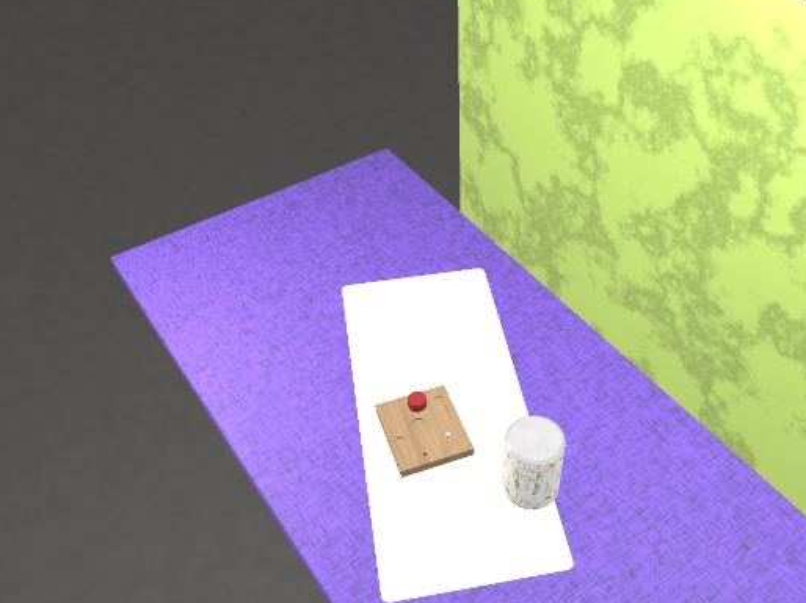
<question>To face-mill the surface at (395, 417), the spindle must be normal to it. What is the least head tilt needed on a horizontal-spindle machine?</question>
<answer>90 degrees</answer>
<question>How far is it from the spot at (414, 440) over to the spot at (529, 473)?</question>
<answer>19 centimetres</answer>
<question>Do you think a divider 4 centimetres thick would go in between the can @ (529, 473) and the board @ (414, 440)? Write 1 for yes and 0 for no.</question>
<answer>1</answer>
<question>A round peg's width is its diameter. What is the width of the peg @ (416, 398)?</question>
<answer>3 centimetres</answer>
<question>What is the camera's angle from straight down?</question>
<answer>46 degrees</answer>
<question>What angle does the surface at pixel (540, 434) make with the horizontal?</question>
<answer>0 degrees</answer>
